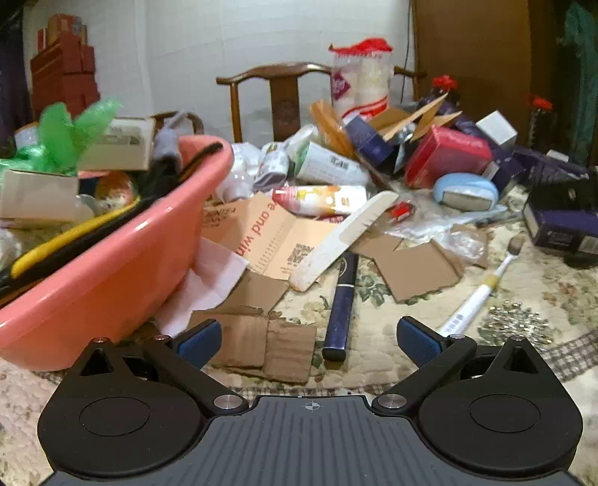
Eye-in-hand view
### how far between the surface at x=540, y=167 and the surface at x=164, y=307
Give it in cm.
52.6 cm

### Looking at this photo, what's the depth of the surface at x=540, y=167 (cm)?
31.3 cm

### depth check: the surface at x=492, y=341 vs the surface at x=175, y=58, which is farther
the surface at x=175, y=58

